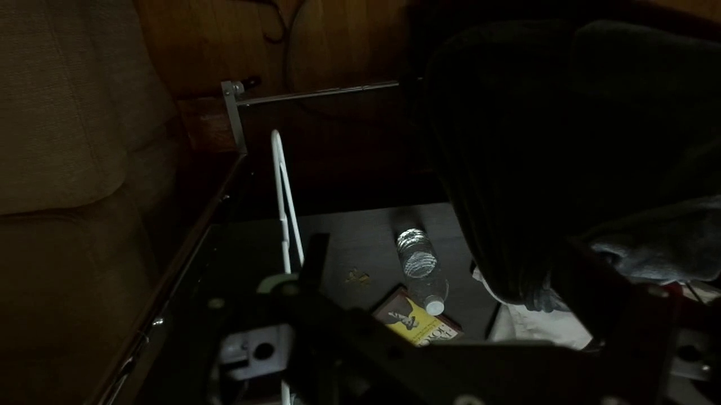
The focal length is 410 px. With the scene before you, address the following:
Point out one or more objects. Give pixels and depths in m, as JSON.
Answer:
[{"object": "bottle", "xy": [418, 264], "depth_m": 0.723}, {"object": "book", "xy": [413, 322], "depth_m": 0.853}]

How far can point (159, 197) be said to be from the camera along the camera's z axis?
954mm

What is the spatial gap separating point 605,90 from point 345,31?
2.121 ft

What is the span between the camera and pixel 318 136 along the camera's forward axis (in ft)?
3.732

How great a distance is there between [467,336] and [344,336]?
34.86 inches

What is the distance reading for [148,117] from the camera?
0.944 m

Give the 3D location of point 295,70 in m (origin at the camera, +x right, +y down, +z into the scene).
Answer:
(-0.172, -0.344, 1.058)

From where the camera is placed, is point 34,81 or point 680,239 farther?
point 34,81

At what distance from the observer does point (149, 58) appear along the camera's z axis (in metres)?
0.988

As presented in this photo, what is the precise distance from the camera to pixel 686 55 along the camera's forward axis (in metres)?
0.508

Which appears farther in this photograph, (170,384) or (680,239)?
(680,239)

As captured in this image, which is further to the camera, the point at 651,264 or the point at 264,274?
the point at 264,274

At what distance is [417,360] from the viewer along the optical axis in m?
0.083

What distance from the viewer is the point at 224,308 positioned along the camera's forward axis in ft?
0.351

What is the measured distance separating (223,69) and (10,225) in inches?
22.14

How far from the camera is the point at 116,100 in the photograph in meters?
0.811

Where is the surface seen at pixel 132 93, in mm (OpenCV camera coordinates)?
(-490, -237, 881)

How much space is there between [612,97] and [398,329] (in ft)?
1.868
